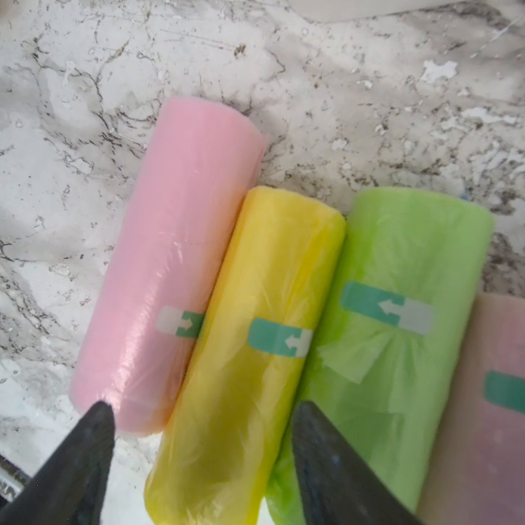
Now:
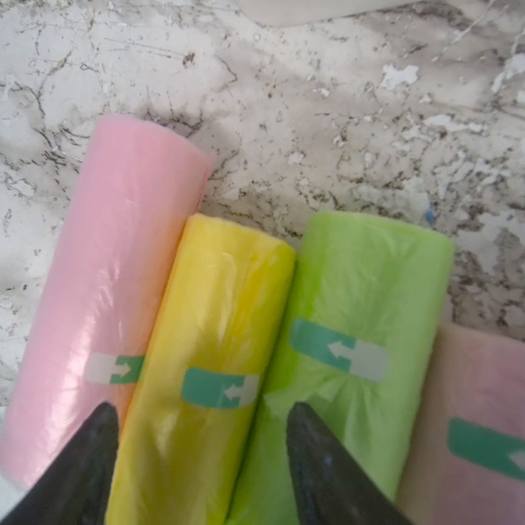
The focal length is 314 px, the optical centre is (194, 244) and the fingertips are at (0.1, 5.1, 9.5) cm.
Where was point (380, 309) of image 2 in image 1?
[427, 271]
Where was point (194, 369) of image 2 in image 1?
[259, 319]
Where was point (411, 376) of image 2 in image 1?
[453, 331]
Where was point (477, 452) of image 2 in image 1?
[511, 399]
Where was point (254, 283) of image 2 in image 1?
[314, 246]
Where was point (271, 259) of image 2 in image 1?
[329, 226]
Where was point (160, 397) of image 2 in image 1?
[226, 345]
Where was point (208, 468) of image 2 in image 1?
[268, 406]
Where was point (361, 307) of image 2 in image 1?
[410, 269]
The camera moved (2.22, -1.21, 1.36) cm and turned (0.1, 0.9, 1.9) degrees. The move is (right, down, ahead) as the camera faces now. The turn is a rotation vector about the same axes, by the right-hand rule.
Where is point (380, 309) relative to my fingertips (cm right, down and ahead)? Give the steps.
In image 1: (427, 271)
Lens distortion: small
With the camera's turn undone = (427, 271) rotated by (-0.1, -0.9, -1.9) degrees = (420, 264)
Disparity in y = 264 - 309 = -45 px
Pixels from centre = 264 - 244 = 20 px
Depth = (focal length * move down - pixels from centre * move ahead) / disparity = (314 * (-1.21) - 20 * 1.36) / (-45) = (-379.94 - 27.2) / (-45) = -407.14 / (-45) = 9.0 cm
Right of the camera ~ 5.4 cm
Down from the camera ~ 1.7 cm
Offset = (right, down, depth) - fingertips = (5.4, 1.7, 9.0) - (0.1, 5.1, 9.5) = (5.3, -3.4, -0.5) cm
Between the fingers? no
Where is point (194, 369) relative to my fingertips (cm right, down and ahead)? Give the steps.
In image 1: (259, 319)
Lens distortion: small
With the camera's turn undone = (259, 319) rotated by (-0.1, -0.9, -1.9) degrees = (256, 317)
Disparity in x = 256 - 194 = 62 px
Pixels from centre = 256 - 194 = 62 px
Depth = (focal length * move right - pixels from centre * move ahead) / disparity = (314 * 2.22 - 62 * 1.36) / 62 = (697.08 - 84.32) / 62 = 612.76 / 62 = 9.9 cm
Right of the camera ~ 0.0 cm
Down from the camera ~ 3.7 cm
Offset = (right, down, depth) - fingertips = (0.0, 3.7, 9.9) - (0.1, 5.1, 9.5) = (-0.1, -1.4, 0.4) cm
Between the fingers? maybe
